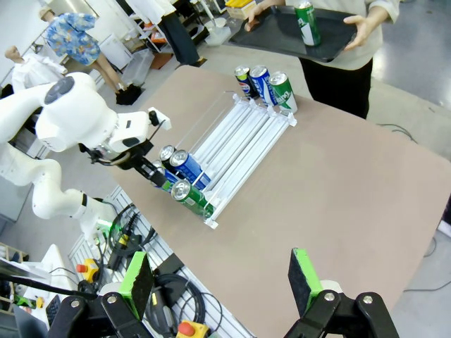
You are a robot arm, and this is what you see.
Guess how far the black tray is from the lens.
About 69.3 centimeters.

What's the z-distance of the green can seen at (184,193) from the camera?
About 57.5 centimeters.

Hey, how wide's the green can seen at (184,193)?
About 4.8 centimeters.

